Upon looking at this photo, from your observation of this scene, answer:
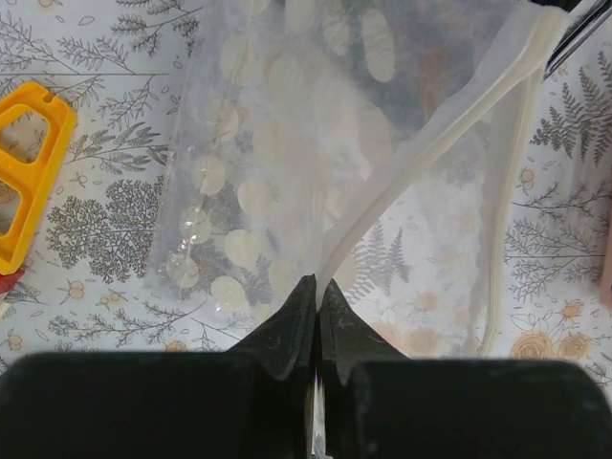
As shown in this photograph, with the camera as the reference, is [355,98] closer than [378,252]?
Yes

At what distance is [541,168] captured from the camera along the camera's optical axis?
0.34m

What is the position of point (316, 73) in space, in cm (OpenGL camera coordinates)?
(0.8, 11.6, -30.6)

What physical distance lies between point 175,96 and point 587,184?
348 mm

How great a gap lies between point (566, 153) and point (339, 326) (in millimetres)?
331

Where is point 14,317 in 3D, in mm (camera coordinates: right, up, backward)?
(-237, -72, -342)

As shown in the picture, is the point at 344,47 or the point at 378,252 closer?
the point at 344,47

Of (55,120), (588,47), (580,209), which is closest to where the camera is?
(55,120)

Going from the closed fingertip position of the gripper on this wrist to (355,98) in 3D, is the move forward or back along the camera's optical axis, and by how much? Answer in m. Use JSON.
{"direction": "forward", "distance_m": 0.155}

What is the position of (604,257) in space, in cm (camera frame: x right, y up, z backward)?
(27.0, -2.5, -35.5)

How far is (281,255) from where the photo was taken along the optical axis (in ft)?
1.10

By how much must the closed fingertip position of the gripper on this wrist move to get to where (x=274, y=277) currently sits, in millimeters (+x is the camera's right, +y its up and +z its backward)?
(-30, -20, -194)

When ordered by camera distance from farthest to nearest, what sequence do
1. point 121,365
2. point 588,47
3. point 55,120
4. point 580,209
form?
1. point 580,209
2. point 588,47
3. point 55,120
4. point 121,365

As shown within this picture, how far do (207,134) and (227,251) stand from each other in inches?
3.71

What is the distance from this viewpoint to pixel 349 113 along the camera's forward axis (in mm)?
306

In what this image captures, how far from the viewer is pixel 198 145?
0.32 m

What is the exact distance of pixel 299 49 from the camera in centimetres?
30.4

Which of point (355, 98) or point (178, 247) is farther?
point (178, 247)

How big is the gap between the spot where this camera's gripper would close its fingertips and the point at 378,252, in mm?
204

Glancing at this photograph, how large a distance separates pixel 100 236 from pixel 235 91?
15.7cm

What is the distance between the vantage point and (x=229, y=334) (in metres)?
0.35

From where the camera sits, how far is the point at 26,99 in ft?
0.97

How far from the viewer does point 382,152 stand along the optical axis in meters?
0.30

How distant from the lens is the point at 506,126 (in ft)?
1.08

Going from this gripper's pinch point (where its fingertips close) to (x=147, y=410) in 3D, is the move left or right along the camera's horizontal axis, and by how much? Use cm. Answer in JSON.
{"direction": "left", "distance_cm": 1.7}

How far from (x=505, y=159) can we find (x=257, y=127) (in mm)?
205

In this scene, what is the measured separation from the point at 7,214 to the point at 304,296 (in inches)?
12.22
